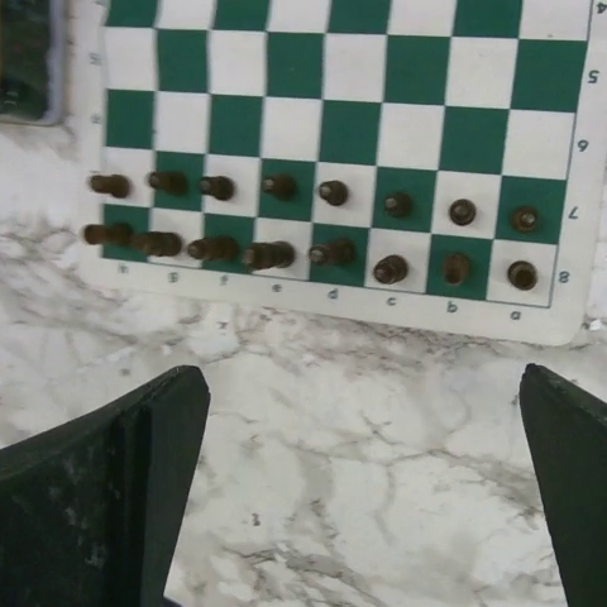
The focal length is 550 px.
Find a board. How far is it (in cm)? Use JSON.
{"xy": [431, 101], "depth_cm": 31.9}
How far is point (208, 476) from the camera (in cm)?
38.2
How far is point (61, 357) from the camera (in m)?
0.39
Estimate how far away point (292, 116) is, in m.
0.34
